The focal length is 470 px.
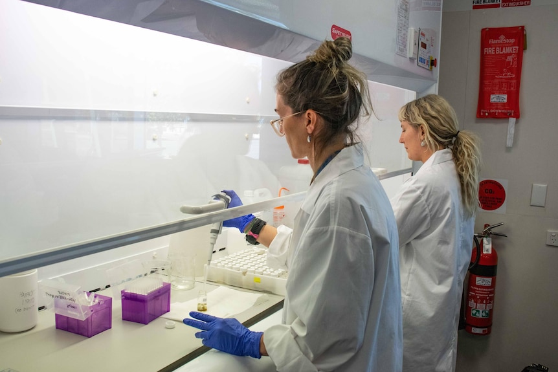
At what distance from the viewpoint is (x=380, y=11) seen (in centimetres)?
177

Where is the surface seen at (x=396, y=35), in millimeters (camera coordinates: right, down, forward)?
(470, -601, 1895)

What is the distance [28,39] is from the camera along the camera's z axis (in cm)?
100

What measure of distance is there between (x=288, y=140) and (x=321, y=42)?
403 mm

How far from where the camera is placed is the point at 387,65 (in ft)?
6.02

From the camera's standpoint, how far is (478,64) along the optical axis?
9.50ft

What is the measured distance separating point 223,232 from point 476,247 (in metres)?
1.57

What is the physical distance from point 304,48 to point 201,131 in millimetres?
400

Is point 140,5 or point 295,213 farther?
point 295,213

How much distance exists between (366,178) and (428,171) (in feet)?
2.66

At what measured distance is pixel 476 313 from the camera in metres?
2.78

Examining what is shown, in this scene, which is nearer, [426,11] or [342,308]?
[342,308]

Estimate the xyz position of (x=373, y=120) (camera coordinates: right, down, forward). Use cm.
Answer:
(45, -31, 226)

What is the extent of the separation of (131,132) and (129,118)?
1.5 inches

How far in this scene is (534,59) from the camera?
2748 mm

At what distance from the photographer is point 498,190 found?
9.49 ft

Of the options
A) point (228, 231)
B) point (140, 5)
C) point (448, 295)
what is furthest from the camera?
point (228, 231)

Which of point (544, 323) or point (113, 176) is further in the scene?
point (544, 323)

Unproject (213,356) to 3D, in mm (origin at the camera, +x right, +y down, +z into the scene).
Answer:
(-168, 435, 1210)

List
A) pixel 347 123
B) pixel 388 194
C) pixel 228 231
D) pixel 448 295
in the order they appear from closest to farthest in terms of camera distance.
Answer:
1. pixel 347 123
2. pixel 448 295
3. pixel 228 231
4. pixel 388 194

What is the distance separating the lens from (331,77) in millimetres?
1094

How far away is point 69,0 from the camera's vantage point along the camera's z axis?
860 millimetres

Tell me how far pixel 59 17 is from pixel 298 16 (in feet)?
2.01
